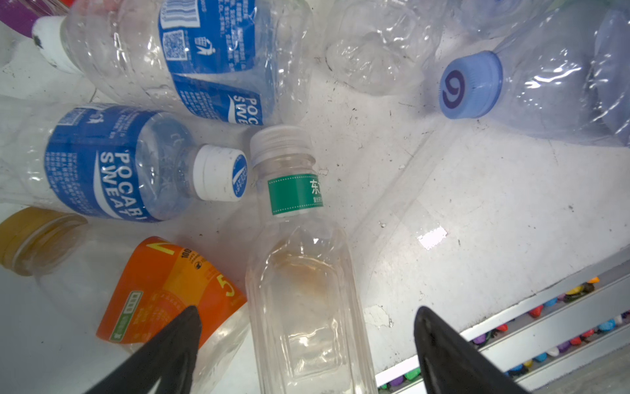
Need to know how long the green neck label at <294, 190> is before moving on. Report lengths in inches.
1.2in
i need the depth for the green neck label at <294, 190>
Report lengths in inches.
4.9in
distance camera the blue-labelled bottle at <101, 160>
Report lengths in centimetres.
10.7cm
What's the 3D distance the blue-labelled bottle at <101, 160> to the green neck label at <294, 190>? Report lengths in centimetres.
9.4cm
